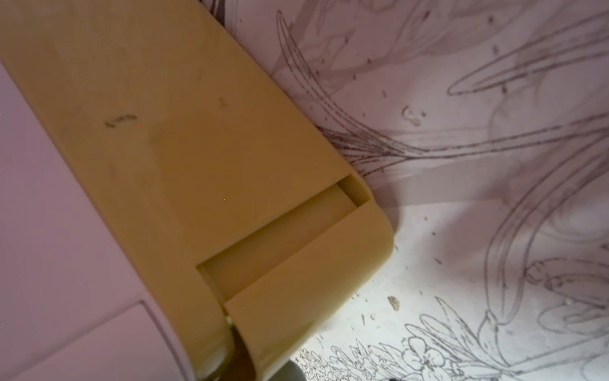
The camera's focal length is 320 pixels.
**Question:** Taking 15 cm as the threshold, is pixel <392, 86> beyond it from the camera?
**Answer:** Nope

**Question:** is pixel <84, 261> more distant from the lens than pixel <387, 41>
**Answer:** Nope

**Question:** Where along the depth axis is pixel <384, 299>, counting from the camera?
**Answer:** The estimated depth of pixel <384, 299> from the camera is 12.8 cm.

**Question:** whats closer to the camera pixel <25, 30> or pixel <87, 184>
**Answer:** The nearer to the camera, of pixel <25, 30> and pixel <87, 184>, is pixel <87, 184>.

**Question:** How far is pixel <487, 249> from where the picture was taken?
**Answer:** In camera coordinates, pixel <487, 249> has a depth of 9.1 cm.

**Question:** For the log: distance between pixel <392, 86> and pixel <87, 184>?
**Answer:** In the real scene, pixel <392, 86> and pixel <87, 184> are separated by 8.3 cm, point to point.

